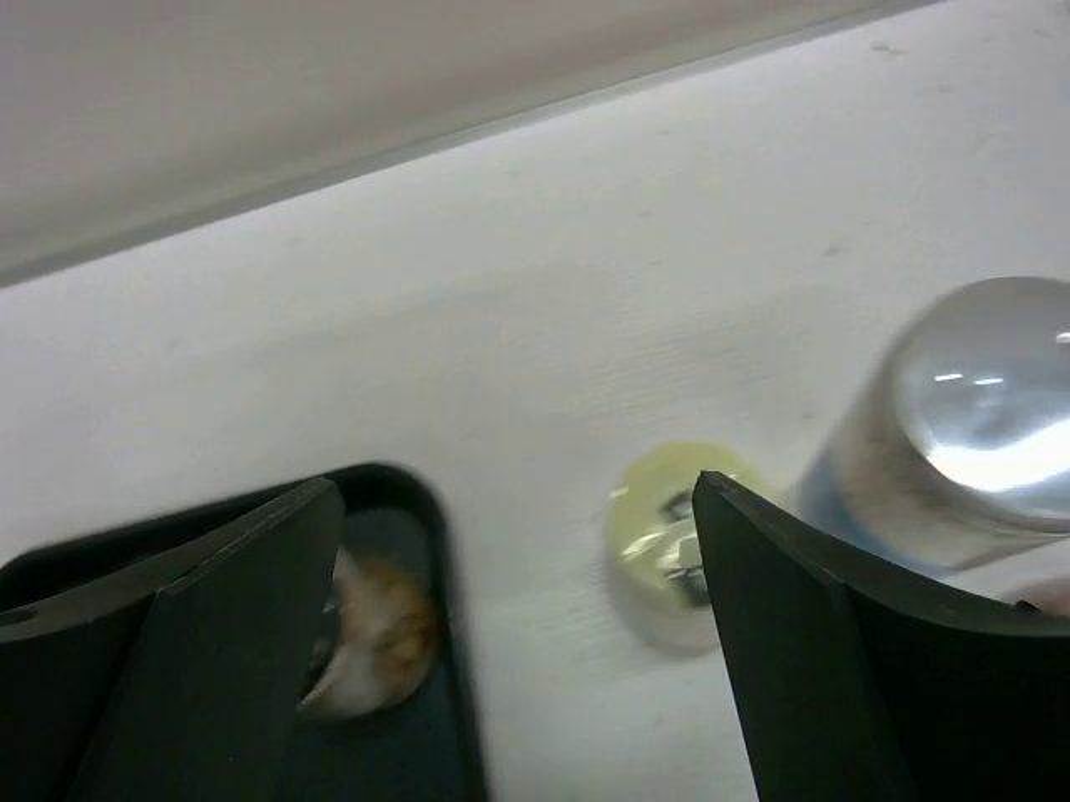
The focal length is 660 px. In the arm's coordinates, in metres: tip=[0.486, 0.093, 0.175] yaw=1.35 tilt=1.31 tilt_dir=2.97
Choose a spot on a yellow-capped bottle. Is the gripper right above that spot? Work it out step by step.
Yellow-capped bottle: at (661, 538)
Spot straight below the gripper: (596, 595)
Error right in the picture ≈ 0.031 m
Error up in the picture ≈ -0.002 m
Picture right, in the arm's axes = (cos(yaw), sin(yaw)) = (cos(1.35), sin(1.35)) = (0.219, 0.976)
Picture up, in the arm's axes = (-sin(yaw), cos(yaw)) = (-0.976, 0.219)
Move = error right · picture right + error up · picture up = 0.031 · (0.219, 0.976) + (-0.002) · (-0.976, 0.219) = (0.009, 0.030) m
Goal = tip + move = (0.486, 0.093) + (0.009, 0.030) = (0.495, 0.123) m
Distance to move = √(0.009² + 0.030²) = 0.031 m
Lined up (within 0.02 m)? 0.031 ≥ 0.02, so no
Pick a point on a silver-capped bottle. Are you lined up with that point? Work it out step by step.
Silver-capped bottle: at (962, 418)
Spot straight below the gripper: (596, 595)
Error right in the picture ≈ 0.097 m
Error up in the picture ≈ 0.009 m
Picture right, in the arm's axes = (cos(yaw), sin(yaw)) = (cos(1.35), sin(1.35)) = (0.219, 0.976)
Picture up, in the arm's axes = (-sin(yaw), cos(yaw)) = (-0.976, 0.219)
Move = error right · picture right + error up · picture up = 0.097 · (0.219, 0.976) + 0.009 · (-0.976, 0.219) = (0.012, 0.097) m
Goal = tip + move = (0.486, 0.093) + (0.012, 0.097) = (0.498, 0.190) m
Distance to move = √(0.012² + 0.097²) = 0.098 m
Lined up (within 0.02 m)? 0.098 ≥ 0.02, so no
